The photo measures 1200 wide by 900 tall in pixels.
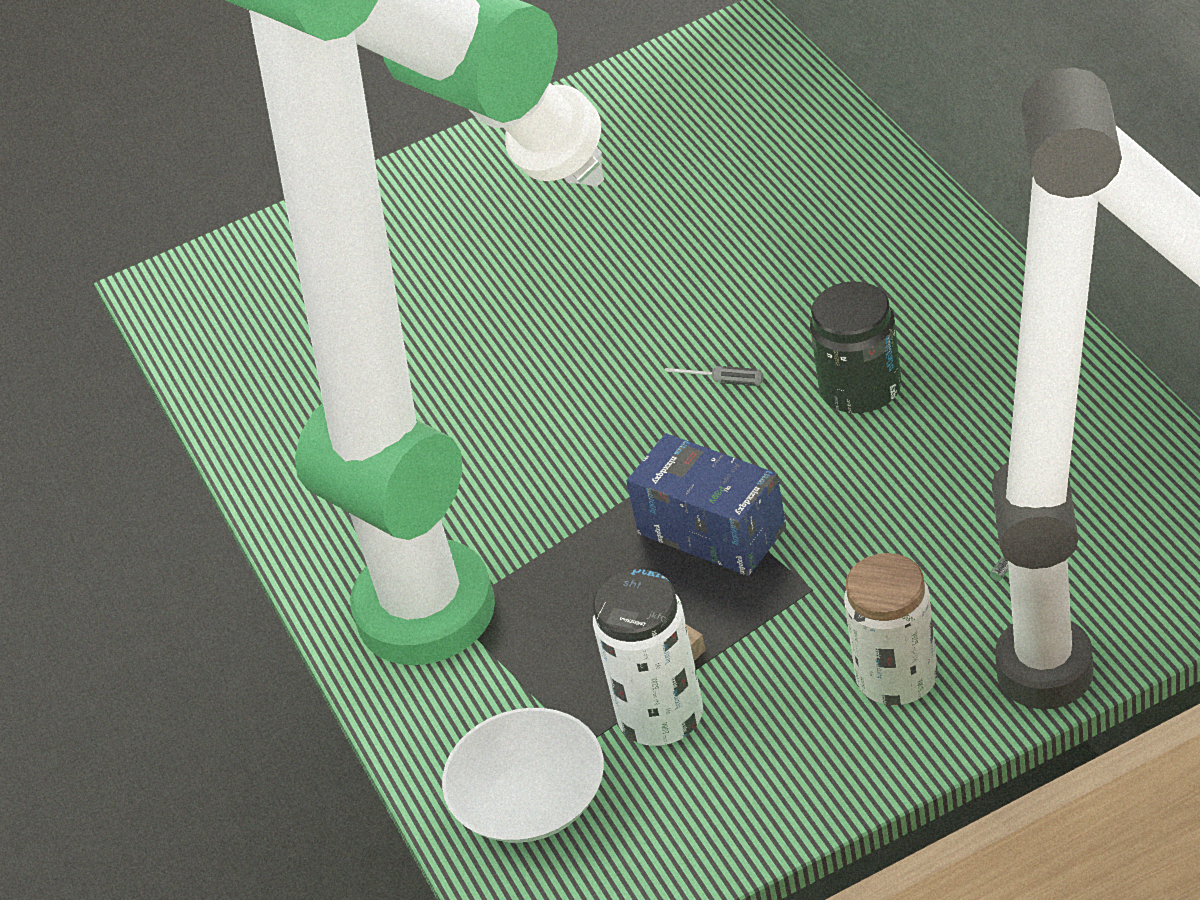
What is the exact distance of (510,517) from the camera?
238.8 centimetres

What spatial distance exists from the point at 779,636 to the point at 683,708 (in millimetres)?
136

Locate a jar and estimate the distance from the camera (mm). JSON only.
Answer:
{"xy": [890, 629], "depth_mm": 2087}

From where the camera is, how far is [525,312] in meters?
2.584

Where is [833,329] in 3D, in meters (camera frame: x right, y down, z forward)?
(0.211, -0.109, 2.340)

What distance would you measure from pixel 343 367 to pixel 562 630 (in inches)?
13.76

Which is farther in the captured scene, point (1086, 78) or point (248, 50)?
point (248, 50)

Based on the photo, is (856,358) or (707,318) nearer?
(856,358)

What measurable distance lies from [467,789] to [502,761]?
4.2 cm

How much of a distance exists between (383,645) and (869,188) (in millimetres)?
733

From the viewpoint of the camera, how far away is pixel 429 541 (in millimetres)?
2220

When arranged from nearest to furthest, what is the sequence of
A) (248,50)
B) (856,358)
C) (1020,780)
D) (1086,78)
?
1. (1086,78)
2. (856,358)
3. (1020,780)
4. (248,50)

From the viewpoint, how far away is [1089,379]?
2.392m

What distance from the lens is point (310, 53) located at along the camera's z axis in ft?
6.201

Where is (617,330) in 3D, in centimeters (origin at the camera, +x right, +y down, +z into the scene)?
(1.7, -11.7, 254.3)

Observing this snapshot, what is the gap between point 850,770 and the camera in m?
2.124

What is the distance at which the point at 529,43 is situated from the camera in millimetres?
2052

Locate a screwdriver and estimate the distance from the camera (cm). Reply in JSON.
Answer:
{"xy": [729, 375], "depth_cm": 245.2}

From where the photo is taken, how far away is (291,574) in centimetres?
238.3
